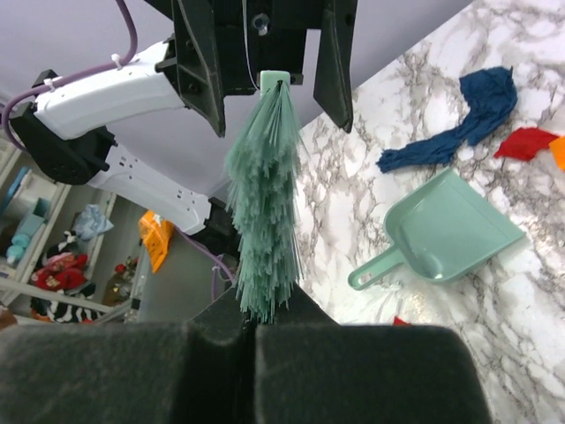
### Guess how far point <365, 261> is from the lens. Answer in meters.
I'd estimate 0.53m.

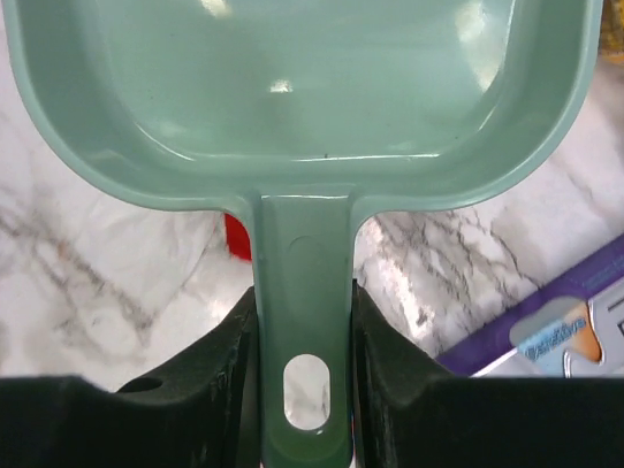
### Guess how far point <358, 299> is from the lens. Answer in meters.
I'd estimate 0.13m.

